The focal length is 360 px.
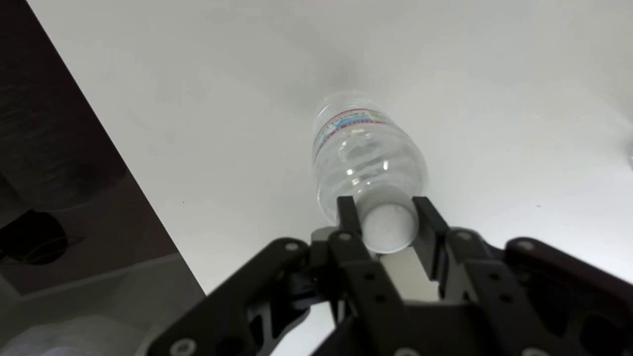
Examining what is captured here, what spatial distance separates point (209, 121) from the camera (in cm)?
37.7

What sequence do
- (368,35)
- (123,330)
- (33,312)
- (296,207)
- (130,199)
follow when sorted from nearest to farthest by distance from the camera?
(368,35) → (296,207) → (123,330) → (130,199) → (33,312)

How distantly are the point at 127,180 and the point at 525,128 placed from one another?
1305 mm

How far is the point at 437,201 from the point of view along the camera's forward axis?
411 mm

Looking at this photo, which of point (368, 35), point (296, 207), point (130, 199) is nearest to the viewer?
point (368, 35)

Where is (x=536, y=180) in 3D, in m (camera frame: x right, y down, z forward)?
(0.237, 0.001, 0.395)

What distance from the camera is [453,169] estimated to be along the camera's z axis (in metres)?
0.392

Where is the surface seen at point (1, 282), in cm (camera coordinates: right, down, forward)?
(-134.9, 43.4, 154.3)

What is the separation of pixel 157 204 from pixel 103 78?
5.80 inches

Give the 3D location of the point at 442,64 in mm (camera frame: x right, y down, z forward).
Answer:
(116, -110, 343)

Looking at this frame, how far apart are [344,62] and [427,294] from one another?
0.265 metres

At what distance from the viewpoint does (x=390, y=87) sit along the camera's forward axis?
0.355m

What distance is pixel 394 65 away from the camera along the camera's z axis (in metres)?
0.345

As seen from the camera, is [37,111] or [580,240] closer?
[580,240]

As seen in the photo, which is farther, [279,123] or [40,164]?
[40,164]

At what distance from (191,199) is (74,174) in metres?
0.520

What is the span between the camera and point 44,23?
0.340 m

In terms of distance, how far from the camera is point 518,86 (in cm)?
35.0

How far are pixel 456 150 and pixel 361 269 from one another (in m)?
0.317

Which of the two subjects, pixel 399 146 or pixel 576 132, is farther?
pixel 576 132

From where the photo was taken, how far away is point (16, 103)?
705mm

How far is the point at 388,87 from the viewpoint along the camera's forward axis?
355 mm

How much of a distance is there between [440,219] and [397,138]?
0.063 metres
